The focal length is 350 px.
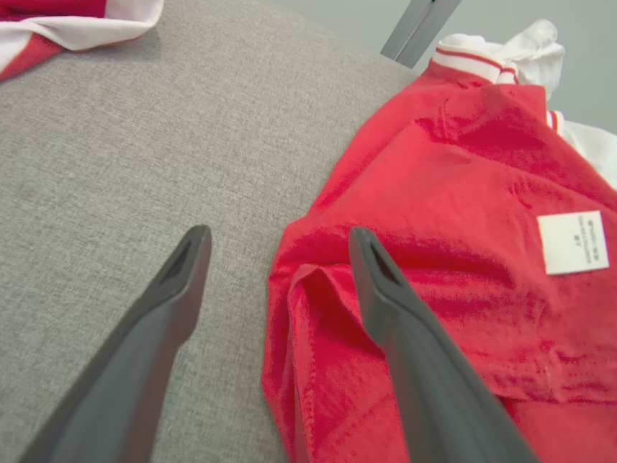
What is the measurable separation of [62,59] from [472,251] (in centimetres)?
23.3

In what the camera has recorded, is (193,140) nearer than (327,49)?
Yes

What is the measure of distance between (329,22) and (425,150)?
1.823 ft

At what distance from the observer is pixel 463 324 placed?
163 mm

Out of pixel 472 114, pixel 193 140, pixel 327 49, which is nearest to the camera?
pixel 193 140

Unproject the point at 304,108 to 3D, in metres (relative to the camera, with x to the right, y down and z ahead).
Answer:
(-0.002, -0.084, 0.239)

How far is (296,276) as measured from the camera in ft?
0.484

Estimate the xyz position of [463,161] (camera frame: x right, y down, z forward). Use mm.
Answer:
(81, -37, 193)

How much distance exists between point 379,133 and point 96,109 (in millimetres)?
170

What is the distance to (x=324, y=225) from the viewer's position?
158 millimetres

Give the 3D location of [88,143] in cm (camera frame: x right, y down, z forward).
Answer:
(-10.5, -4.2, 15.6)

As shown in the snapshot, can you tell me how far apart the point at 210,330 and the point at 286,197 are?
81mm

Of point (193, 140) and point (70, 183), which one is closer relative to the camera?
point (70, 183)

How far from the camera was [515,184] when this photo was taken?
0.179 m

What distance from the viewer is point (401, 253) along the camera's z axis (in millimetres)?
162

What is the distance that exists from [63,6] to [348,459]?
25.0 centimetres

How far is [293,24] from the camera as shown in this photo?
0.320m

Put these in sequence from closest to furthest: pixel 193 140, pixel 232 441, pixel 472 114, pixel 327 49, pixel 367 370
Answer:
pixel 232 441 → pixel 367 370 → pixel 193 140 → pixel 472 114 → pixel 327 49

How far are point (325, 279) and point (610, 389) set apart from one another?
0.136 metres

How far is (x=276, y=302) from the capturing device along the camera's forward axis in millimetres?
150

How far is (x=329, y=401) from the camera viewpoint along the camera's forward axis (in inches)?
5.53

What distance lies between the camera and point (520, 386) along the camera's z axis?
160mm

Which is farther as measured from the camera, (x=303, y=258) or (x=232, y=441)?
(x=303, y=258)
